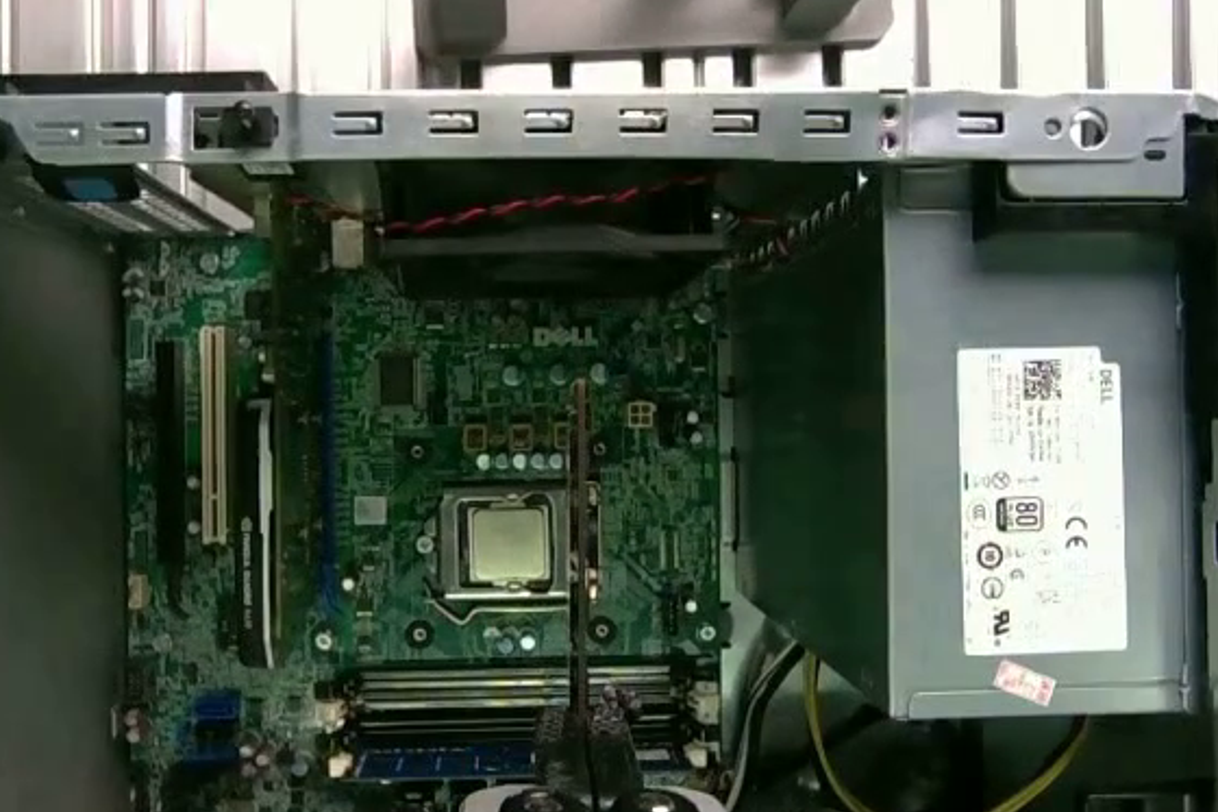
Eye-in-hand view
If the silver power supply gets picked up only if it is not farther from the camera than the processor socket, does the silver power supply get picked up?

yes

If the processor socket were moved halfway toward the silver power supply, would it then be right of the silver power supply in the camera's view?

no

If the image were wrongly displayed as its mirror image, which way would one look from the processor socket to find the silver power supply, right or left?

left

